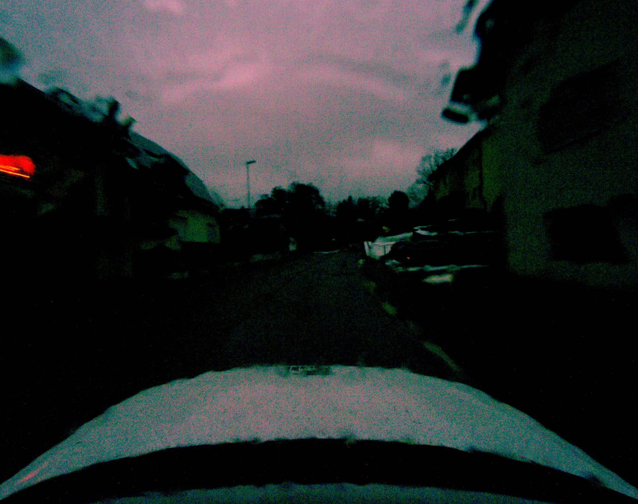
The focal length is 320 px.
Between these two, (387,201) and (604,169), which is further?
(387,201)

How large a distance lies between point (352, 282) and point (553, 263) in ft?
20.7

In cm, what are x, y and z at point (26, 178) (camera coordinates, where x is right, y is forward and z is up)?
(-975, 1009, 239)

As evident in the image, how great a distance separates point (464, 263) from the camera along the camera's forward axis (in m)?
16.7

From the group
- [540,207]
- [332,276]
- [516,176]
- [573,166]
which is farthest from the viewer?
[332,276]

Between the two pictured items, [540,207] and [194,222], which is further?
[194,222]

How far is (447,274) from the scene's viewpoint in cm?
1189

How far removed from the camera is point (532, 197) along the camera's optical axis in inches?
332

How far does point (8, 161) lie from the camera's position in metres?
9.27

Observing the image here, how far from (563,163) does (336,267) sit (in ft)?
43.7

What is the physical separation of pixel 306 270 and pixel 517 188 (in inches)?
430

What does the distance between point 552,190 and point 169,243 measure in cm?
1539

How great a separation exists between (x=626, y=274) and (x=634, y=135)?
2.46 meters

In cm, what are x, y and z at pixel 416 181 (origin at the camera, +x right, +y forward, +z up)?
(280, 945, 203)

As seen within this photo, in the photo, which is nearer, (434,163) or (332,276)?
(434,163)

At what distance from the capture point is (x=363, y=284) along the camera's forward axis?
37.6ft

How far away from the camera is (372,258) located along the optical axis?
25.4 metres

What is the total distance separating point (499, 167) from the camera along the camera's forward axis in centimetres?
959

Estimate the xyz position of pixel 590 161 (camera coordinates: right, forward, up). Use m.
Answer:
(5.49, 6.78, 1.82)

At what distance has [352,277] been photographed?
1437cm

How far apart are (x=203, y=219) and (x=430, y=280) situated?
55.4ft

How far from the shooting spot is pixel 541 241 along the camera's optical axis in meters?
8.28

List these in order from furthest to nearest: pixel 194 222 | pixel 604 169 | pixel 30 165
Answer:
pixel 194 222, pixel 30 165, pixel 604 169
